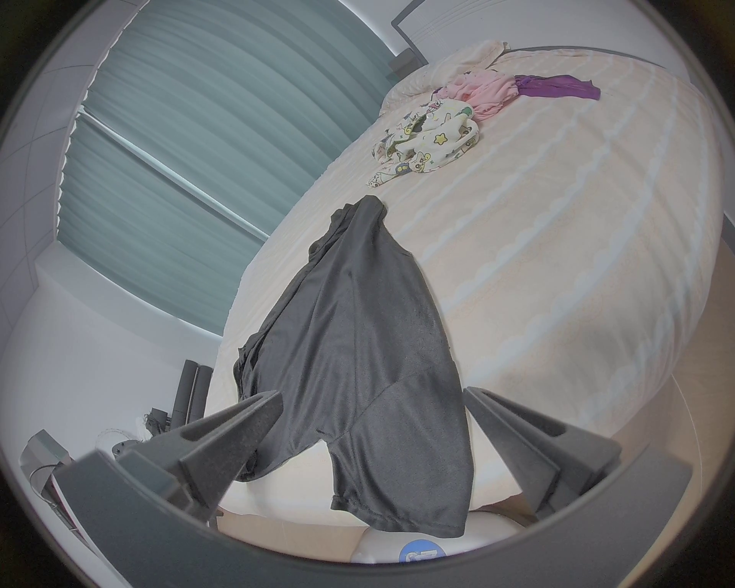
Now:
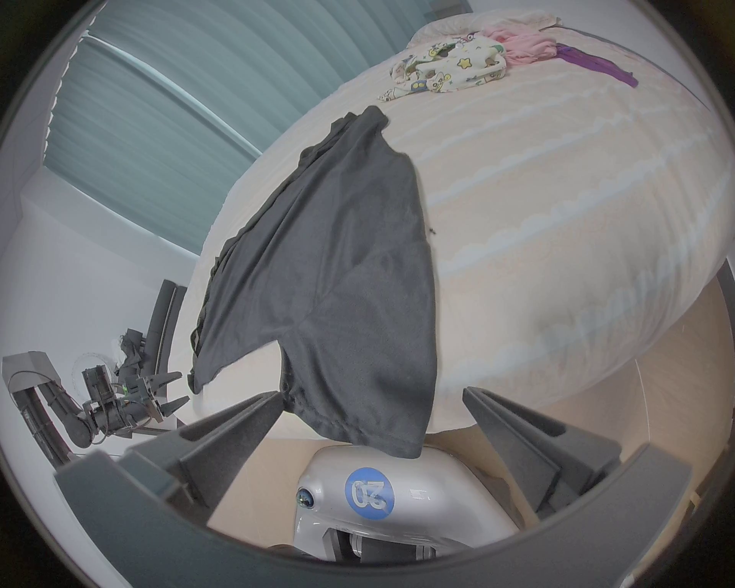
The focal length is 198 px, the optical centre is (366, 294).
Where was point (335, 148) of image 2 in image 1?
[343, 240]
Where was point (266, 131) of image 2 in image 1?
[267, 213]
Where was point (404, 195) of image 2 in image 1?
[419, 304]
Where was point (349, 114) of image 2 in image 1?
[347, 205]
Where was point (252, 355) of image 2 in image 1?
[298, 456]
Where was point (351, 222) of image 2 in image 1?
[375, 333]
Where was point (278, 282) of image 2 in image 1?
[314, 387]
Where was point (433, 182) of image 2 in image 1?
[443, 285]
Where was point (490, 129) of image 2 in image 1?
[484, 213]
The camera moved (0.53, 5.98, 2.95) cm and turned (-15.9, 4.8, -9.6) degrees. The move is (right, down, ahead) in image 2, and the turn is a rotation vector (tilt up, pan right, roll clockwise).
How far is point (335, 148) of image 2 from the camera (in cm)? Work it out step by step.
In image 1: (343, 240)
Lens distortion: too large to triangulate
Depth ≈ 30.8 cm
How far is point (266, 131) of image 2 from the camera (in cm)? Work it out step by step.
In image 1: (267, 213)
Lens distortion: too large to triangulate
Depth ≈ 115.0 cm
